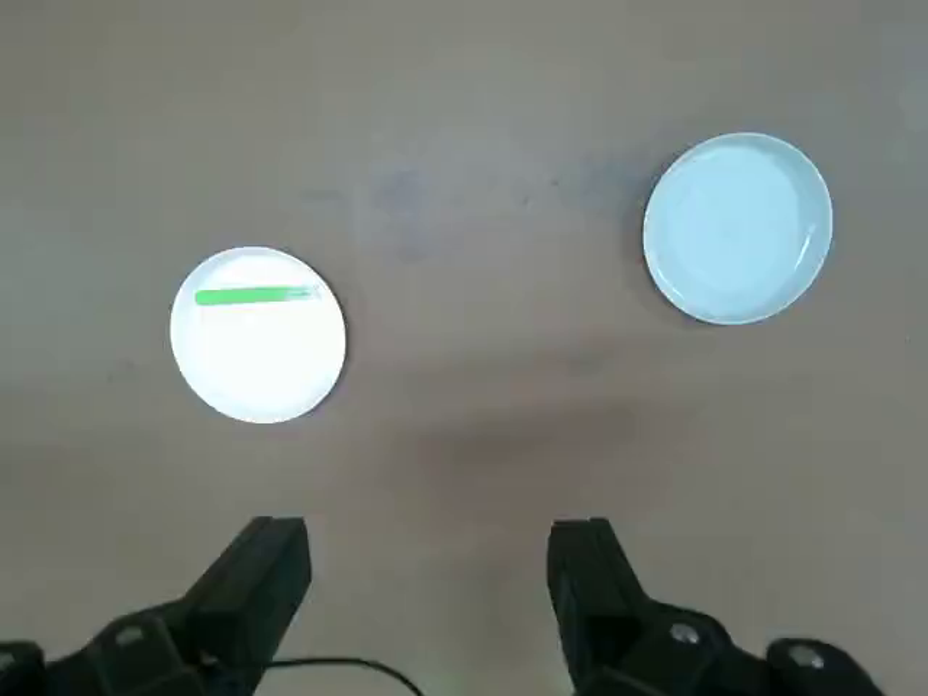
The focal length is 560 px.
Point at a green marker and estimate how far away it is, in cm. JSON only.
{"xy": [254, 296], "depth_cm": 58.3}
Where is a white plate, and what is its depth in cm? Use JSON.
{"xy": [257, 361], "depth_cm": 59.4}
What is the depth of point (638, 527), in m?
0.616
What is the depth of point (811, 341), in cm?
57.9
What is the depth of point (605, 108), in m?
0.549
